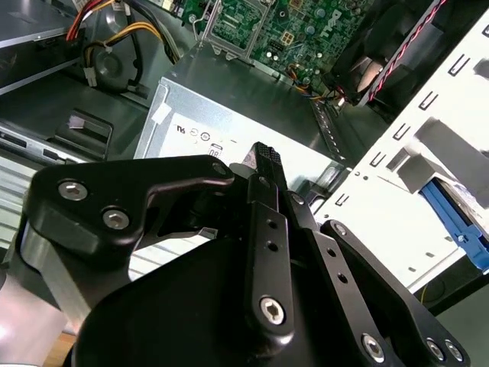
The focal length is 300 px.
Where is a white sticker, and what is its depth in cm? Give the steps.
Position in the image: (163, 110)
Edge pixels: (155, 121), (167, 104)
Apparent size = sqrt((167 - 155)**2 + (121 - 104)**2) = 21 px
Physical size ~ 1.5 cm
Depth = focal length * physical size / apparent size = 300 * 1.5 / 21 = 21.4 cm
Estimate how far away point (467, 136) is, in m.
0.358
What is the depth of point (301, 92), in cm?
32.2
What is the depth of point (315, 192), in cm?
21.9
